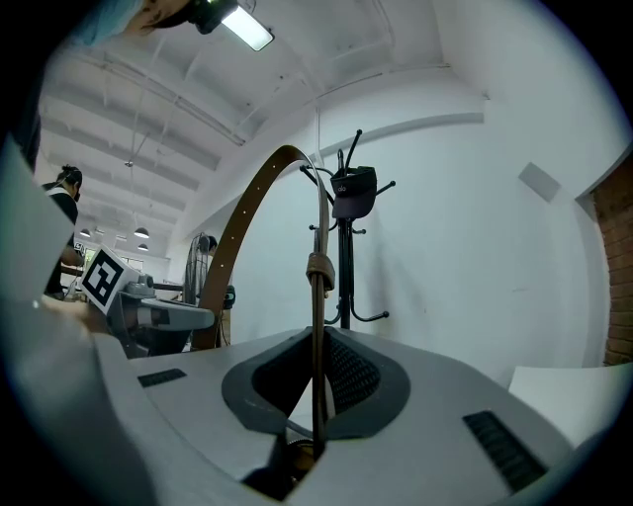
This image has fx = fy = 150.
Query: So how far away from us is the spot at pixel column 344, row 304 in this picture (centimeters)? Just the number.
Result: 47.4
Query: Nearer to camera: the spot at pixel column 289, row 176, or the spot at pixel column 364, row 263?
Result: spot at pixel column 364, row 263
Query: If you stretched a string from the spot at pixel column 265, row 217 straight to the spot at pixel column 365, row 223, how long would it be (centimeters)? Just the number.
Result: 92.0
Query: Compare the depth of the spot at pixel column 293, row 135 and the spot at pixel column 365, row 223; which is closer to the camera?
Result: spot at pixel column 365, row 223
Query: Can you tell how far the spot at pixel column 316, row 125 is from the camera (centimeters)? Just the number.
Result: 118.3
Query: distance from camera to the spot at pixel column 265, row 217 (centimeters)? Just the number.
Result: 131.4
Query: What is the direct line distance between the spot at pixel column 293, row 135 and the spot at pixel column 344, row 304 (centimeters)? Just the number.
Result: 172.1
